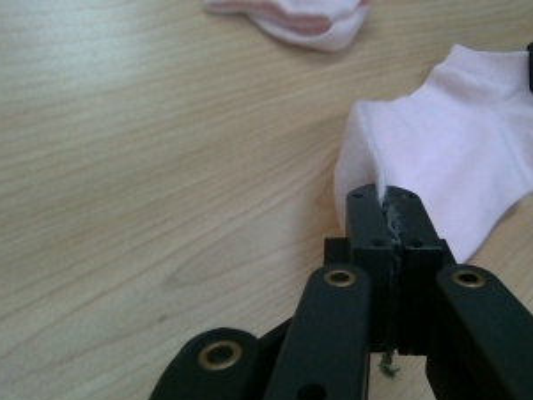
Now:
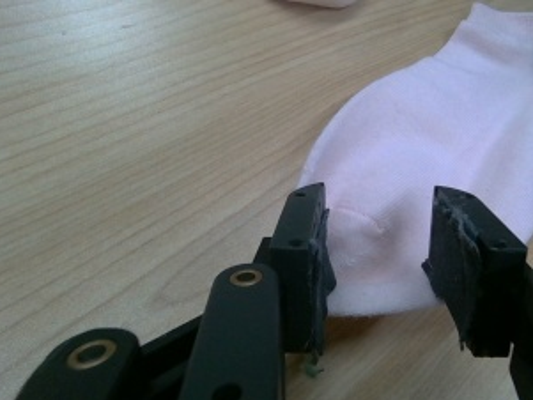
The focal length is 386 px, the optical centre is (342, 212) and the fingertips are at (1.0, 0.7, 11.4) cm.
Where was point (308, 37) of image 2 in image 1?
[304, 74]
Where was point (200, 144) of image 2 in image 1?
[210, 156]
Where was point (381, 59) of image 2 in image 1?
[364, 97]
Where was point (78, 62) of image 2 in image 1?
[107, 80]
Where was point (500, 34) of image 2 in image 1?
[471, 74]
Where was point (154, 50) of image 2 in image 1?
[172, 74]
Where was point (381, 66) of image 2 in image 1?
[365, 102]
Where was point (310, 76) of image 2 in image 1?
[304, 107]
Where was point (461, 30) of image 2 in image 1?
[436, 72]
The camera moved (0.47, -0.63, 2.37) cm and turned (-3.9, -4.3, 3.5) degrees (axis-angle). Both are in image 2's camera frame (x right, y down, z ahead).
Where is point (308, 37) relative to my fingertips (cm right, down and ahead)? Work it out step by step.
Match in image 1: (304, 74)
Lens distortion: small
Corrected for the turn = (304, 74) rotated by (3.9, 4.3, -3.5) degrees = (323, 46)
Shift in x = 323 - 308 = 15 px
Pixels from centre = 323 - 342 = -19 px
Depth = (focal length * move right - pixels from centre * move ahead) / shift = (386 * 0.47 - (-19) * 2.37) / 15 = (181.42 - (-45.03)) / 15 = 226.45 / 15 = 15.1 cm
Right of the camera = (x - centre x) * depth / focal length = (308 - 342) * 15.1 / 386 = -1.3 cm
Down from the camera = (y - centre y) * depth / focal length = (37 - 212) * 15.1 / 386 = -6.8 cm
Offset = (right, down, depth) - fingertips = (-1.3, -6.8, 15.1) - (1.0, 0.7, 11.4) = (-2.3, -7.5, 3.7) cm
Would the fingertips close on that exact spot? no
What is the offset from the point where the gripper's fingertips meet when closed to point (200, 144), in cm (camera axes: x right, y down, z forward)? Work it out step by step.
Match in image 1: (210, 156)
Lens distortion: small
Corrected for the turn = (210, 156) rotated by (3.9, 4.3, -3.5) degrees = (236, 138)
Shift in x = 236 - 200 = 36 px
Pixels from centre = 236 - 342 = -106 px
Depth = (focal length * move right - pixels from centre * move ahead) / shift = (386 * 0.47 - (-106) * 2.37) / 36 = (181.42 - (-251.22)) / 36 = 432.64 / 36 = 12.0 cm
Right of the camera = (x - centre x) * depth / focal length = (200 - 342) * 12.0 / 386 = -4.4 cm
Down from the camera = (y - centre y) * depth / focal length = (144 - 212) * 12.0 / 386 = -2.1 cm
Offset = (right, down, depth) - fingertips = (-4.4, -2.1, 12.0) - (1.0, 0.7, 11.4) = (-5.4, -2.8, 0.6) cm
Would the fingertips close on that exact spot? no
